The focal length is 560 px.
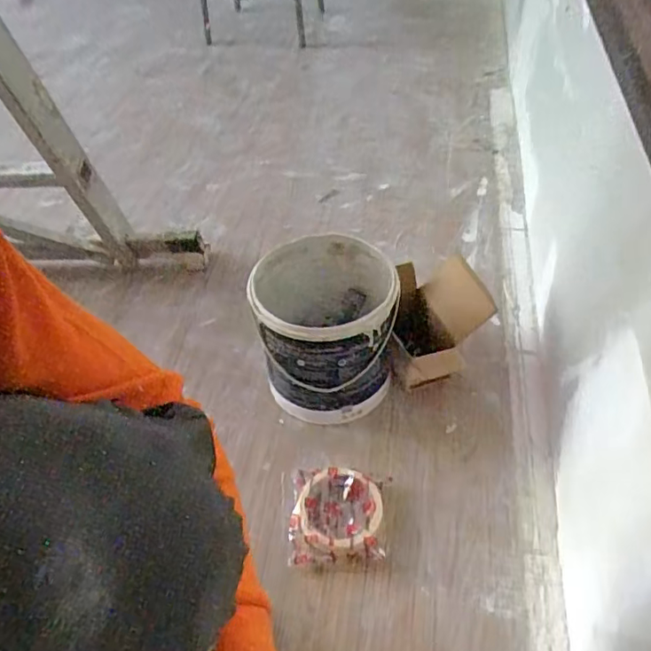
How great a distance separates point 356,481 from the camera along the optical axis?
0.685m

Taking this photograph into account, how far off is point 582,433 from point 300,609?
0.375 metres

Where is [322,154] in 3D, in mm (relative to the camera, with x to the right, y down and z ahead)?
(-7, -400, 1313)

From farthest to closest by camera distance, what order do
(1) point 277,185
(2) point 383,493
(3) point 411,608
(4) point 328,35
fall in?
(4) point 328,35 → (1) point 277,185 → (2) point 383,493 → (3) point 411,608

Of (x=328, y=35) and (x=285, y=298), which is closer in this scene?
(x=285, y=298)

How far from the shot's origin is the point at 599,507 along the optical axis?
0.583 meters

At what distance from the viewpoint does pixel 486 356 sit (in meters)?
0.839

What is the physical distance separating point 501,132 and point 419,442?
0.884 meters

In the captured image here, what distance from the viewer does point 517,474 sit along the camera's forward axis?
0.721 metres

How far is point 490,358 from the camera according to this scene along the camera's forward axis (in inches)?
32.85

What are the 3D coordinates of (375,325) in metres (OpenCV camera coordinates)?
(0.059, 0.001, 0.664)

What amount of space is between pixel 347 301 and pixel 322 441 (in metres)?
0.203

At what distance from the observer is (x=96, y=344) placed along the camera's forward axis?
360 mm

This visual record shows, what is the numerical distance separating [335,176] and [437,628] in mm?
883

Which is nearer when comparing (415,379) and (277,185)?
(415,379)

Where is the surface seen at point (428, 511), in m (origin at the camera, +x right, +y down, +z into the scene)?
(0.129, 0.232, 0.699)

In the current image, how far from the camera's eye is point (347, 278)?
0.791 m

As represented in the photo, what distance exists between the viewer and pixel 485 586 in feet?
2.045

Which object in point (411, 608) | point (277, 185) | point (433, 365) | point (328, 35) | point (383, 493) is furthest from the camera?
point (328, 35)

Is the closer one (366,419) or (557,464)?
(557,464)

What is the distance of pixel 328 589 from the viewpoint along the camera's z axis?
64.1cm

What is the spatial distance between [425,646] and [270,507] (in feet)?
0.766

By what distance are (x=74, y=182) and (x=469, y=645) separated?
0.770m
